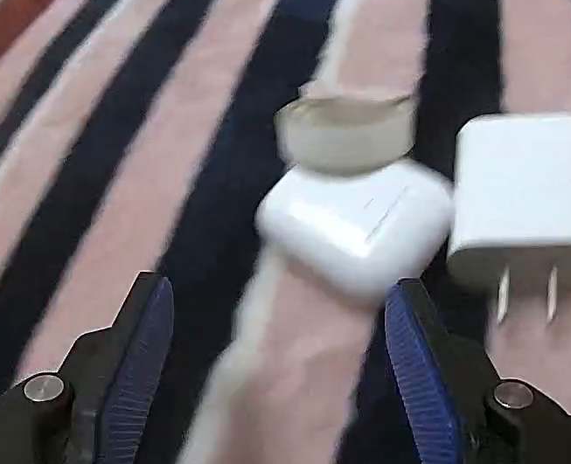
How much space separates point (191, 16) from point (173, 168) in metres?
0.10

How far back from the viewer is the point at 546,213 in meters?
0.12

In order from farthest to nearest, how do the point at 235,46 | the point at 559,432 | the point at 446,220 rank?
the point at 235,46, the point at 446,220, the point at 559,432

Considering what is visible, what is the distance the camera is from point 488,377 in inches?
3.38

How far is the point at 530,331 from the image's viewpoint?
133mm

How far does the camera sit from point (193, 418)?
0.475ft

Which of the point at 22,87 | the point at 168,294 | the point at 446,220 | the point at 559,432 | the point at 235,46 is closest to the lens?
the point at 559,432

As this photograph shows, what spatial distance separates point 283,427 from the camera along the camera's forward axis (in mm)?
138

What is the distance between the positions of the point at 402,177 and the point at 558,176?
4.5 cm

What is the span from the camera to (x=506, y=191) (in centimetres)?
13.0

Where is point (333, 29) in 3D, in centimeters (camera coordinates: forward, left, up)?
(22.0, -2.1, 8.7)

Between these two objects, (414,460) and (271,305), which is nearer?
(414,460)

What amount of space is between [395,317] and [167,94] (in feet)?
0.50

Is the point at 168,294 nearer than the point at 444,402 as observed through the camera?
No

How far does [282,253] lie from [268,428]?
5.5 centimetres

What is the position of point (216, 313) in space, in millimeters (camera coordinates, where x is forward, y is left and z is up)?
(162, 21, -25)

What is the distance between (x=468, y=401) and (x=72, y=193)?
0.571 feet

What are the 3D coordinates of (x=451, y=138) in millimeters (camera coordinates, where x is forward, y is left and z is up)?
(173, -56, 30)

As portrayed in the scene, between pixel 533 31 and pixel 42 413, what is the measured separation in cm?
20.9

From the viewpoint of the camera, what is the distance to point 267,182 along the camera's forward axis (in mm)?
184

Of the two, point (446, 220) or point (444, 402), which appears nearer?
point (444, 402)

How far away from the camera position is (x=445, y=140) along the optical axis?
174 millimetres

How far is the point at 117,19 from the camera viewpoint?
0.27 m
